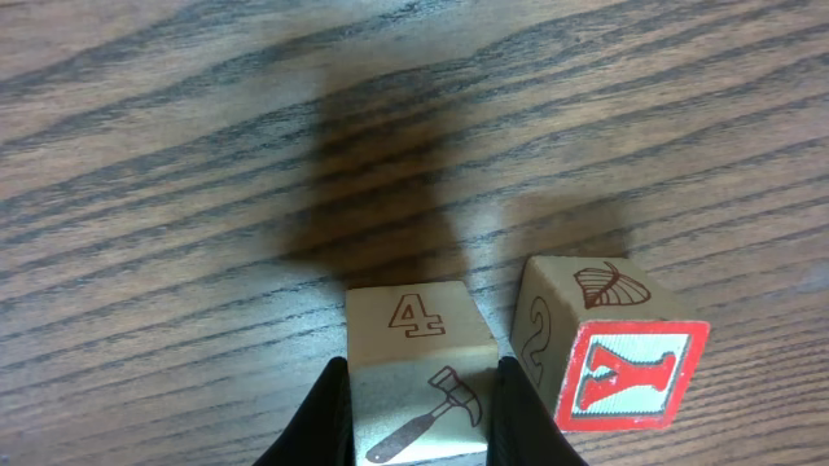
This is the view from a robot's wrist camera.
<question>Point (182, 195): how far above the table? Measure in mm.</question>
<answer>0 millimetres.</answer>
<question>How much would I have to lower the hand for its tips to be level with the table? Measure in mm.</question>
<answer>21 millimetres.</answer>
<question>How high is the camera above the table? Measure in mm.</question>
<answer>96 millimetres.</answer>
